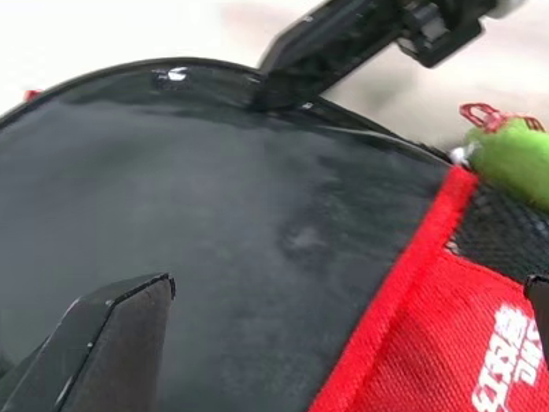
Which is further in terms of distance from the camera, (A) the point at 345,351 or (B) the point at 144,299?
(A) the point at 345,351

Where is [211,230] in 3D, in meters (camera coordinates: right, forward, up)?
(-0.021, 0.186, -0.009)

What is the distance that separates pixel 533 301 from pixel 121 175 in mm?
148

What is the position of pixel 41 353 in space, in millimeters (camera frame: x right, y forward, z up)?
(-29, 69, -19)

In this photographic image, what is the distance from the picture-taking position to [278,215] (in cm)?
19.4

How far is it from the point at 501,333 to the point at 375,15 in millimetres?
138

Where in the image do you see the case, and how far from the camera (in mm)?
[445,368], 142 mm

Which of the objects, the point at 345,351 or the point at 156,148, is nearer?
the point at 345,351

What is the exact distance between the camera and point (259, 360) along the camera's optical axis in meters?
0.15

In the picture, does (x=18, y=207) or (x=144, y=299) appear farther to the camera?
(x=18, y=207)

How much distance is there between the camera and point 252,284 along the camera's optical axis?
17.1 cm

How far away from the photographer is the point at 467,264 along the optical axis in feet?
0.56

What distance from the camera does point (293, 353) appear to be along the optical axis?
0.15 metres

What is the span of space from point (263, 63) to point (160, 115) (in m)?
0.05

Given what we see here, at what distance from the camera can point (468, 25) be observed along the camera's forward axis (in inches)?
8.97

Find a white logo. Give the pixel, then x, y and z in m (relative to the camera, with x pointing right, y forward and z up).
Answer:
[512, 382], at (0.065, 0.140, -0.048)

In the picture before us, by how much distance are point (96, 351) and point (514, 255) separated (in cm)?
15.3

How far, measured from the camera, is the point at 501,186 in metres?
0.21

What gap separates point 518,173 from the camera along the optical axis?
0.671 ft
